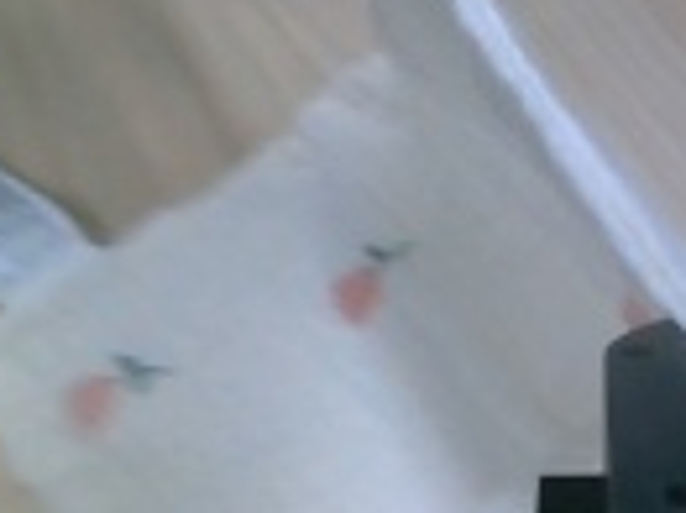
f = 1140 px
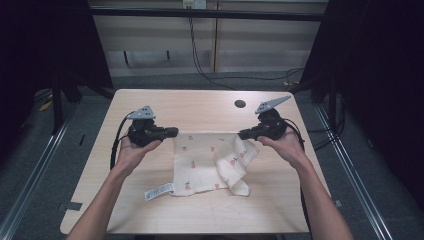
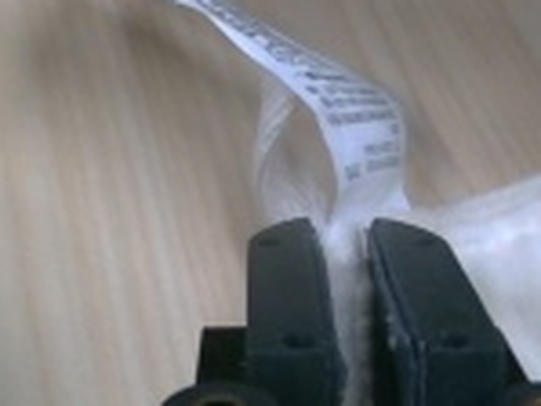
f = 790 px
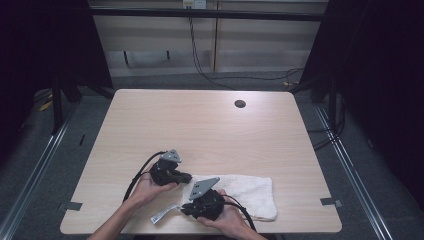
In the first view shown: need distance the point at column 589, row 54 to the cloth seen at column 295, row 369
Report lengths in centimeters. Roughly 12.5cm in a straight line.
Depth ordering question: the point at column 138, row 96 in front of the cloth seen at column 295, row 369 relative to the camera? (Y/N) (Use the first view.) N
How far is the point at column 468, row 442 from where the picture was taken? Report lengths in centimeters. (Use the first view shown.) 26.8cm or so.
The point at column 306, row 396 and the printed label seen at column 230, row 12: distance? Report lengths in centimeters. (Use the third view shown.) About 8.9cm apart.
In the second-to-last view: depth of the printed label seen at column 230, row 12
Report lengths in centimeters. It's 14.6cm away.
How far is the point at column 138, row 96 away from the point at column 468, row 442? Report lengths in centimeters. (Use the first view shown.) The distance is about 17.3cm.
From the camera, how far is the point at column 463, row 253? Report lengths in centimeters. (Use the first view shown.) Depth: 29.7cm.
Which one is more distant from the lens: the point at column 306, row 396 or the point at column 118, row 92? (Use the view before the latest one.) The more distant is the point at column 118, row 92.
